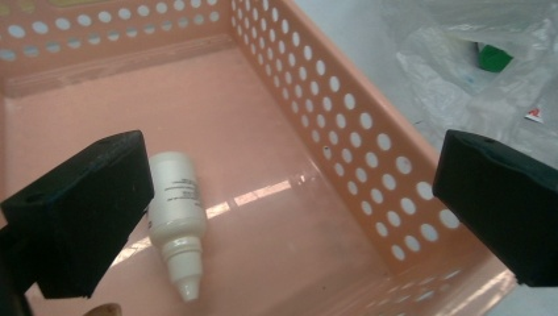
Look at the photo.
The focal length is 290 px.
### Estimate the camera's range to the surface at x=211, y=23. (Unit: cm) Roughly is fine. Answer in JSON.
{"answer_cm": 27}

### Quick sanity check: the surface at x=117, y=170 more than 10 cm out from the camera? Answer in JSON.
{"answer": false}

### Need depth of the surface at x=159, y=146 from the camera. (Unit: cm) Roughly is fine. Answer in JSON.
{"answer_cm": 21}

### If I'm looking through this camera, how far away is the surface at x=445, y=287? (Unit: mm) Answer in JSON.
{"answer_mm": 102}

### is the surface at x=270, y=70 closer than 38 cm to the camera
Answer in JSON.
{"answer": true}

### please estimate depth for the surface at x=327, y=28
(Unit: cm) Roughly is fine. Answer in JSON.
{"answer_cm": 31}

